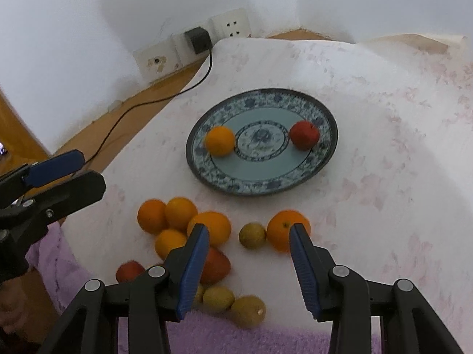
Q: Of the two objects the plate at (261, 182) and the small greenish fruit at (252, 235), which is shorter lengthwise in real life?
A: The small greenish fruit.
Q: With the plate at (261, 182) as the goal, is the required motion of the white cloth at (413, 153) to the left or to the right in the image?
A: Left.
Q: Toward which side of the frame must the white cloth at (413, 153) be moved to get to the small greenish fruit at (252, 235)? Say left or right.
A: Left.
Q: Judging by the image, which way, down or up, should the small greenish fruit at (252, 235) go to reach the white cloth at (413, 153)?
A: Up.
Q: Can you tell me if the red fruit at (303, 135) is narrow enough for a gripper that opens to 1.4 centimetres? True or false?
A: False.
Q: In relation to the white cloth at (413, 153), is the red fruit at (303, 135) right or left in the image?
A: Left.
